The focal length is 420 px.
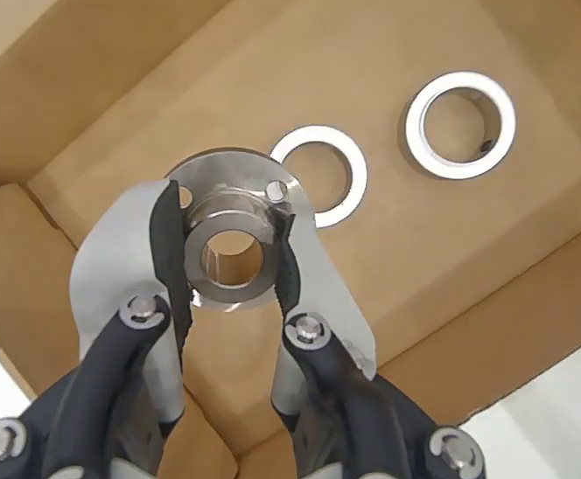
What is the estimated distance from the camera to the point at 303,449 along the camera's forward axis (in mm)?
93

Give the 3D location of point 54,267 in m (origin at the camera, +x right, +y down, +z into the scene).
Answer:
(-0.123, 0.015, 0.203)

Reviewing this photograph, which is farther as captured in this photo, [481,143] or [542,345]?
[481,143]

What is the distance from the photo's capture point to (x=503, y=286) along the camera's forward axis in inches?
8.99

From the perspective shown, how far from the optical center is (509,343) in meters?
0.192

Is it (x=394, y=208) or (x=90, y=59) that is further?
(x=394, y=208)

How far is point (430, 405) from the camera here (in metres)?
0.191

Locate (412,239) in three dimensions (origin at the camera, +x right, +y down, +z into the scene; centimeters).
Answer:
(6.2, 0.0, 22.5)

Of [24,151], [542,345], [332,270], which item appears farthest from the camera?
[24,151]

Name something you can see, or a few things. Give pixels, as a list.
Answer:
- rings (355, 180)

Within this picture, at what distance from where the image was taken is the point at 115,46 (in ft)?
0.609

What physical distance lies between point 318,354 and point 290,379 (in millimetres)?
11

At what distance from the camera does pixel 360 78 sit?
215 millimetres

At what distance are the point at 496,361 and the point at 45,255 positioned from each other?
0.219m

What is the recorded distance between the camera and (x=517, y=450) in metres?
0.242

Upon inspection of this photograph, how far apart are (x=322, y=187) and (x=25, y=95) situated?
152 millimetres

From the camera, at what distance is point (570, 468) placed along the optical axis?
0.244m

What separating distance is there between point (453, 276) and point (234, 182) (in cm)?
14.6
